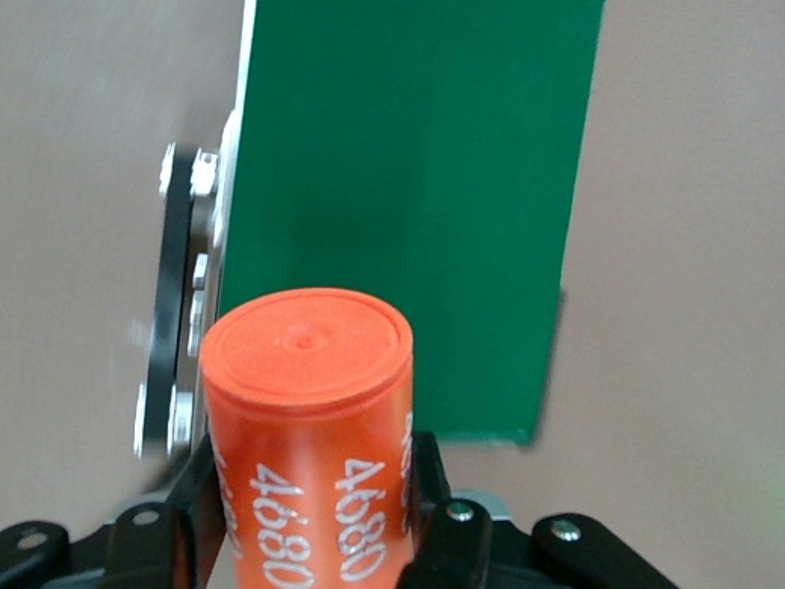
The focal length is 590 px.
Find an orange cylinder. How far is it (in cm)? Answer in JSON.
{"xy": [307, 370], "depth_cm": 11.4}
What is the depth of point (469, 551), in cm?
10.0
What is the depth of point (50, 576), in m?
0.103
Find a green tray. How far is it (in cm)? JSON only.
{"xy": [428, 14], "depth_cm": 23.5}
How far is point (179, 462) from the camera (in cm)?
30.6
